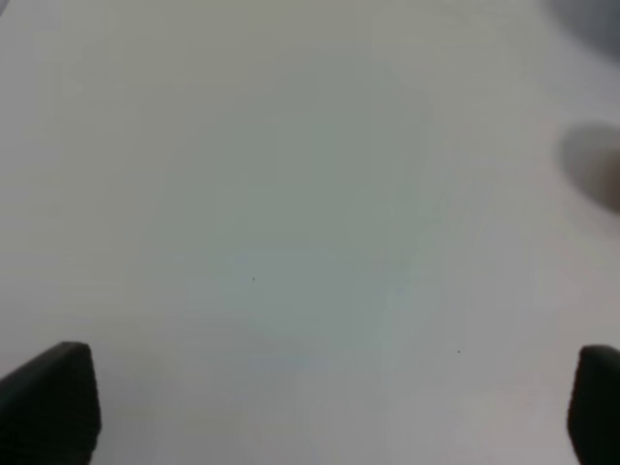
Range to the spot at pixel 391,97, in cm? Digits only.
46.1
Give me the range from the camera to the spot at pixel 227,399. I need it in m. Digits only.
0.324
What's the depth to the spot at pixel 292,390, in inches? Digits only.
12.9
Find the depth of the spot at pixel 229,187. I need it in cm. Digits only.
40.3
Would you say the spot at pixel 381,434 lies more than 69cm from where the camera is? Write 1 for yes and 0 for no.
0
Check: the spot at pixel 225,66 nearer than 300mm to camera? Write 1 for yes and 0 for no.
0
